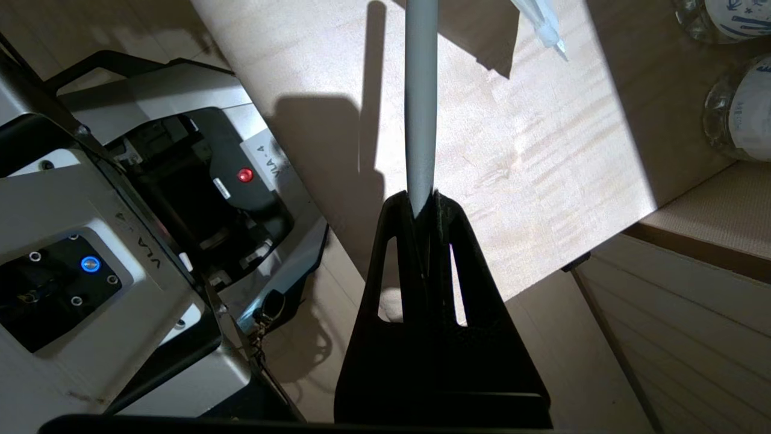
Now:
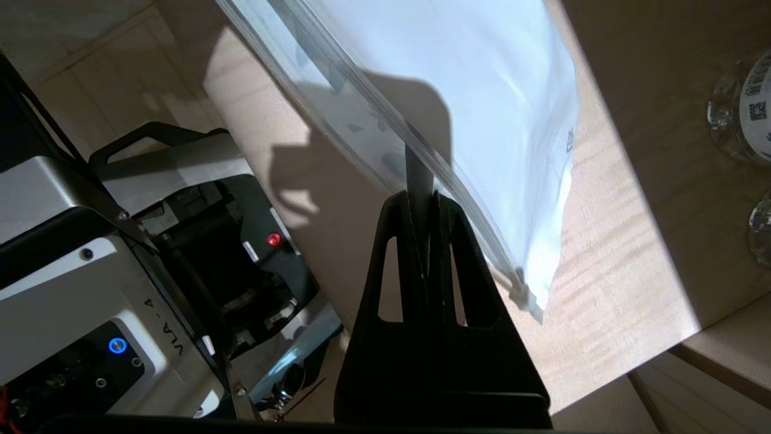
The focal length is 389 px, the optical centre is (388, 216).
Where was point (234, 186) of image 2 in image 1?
[200, 121]
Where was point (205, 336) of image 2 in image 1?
[181, 253]
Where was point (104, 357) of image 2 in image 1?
[78, 277]
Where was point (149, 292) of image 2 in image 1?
[119, 207]
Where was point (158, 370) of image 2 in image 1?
[136, 279]
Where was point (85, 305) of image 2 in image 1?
[53, 208]
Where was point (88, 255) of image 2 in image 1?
[48, 167]
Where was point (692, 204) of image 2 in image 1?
[655, 86]
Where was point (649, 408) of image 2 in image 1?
[606, 332]
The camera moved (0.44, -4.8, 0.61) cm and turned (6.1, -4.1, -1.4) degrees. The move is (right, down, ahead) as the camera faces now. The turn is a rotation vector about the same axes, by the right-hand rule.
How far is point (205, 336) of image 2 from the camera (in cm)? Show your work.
Match in image 1: (181, 253)
Lens distortion: small
With the camera's turn undone = (181, 253) rotated by (-6.1, 4.1, 1.4) degrees = (211, 289)
Shift in y = 289 - 336 = -47 px
Pixels from centre = 289 - 216 = 73 px
Depth = (focal length * move down - pixels from centre * move ahead) / shift = (389 * (-4.8) - 73 * 0.61) / (-47) = (-1867.2 - 44.53) / (-47) = -1911.73 / (-47) = 40.7 cm
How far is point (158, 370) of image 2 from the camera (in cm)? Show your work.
Match in image 1: (136, 279)
Lens distortion: small
With the camera's turn undone = (136, 279) rotated by (-6.1, 4.1, 1.4) degrees = (167, 313)
Shift in y = 313 - 370 = -57 px
Pixels from centre = 313 - 216 = 97 px
Depth = (focal length * move down - pixels from centre * move ahead) / shift = (389 * (-4.8) - 97 * 0.61) / (-57) = (-1867.2 - 59.17) / (-57) = -1926.37 / (-57) = 33.8 cm
